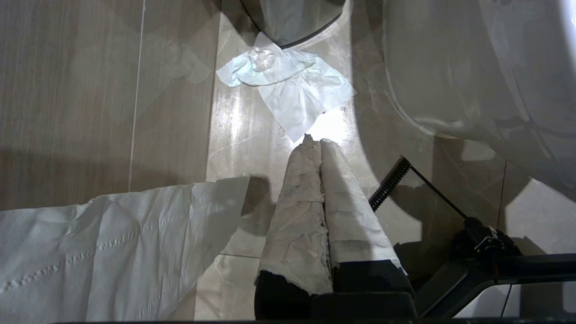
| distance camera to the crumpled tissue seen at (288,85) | 60.1cm |
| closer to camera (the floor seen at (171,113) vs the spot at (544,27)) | the spot at (544,27) |
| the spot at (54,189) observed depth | 24.0cm |
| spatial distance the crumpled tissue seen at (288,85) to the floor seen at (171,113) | 25.8cm |
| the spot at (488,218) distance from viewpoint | 62.4cm |
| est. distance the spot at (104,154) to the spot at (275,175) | 35.3cm |
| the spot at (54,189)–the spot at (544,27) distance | 38.8cm |
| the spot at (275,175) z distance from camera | 61.0cm |
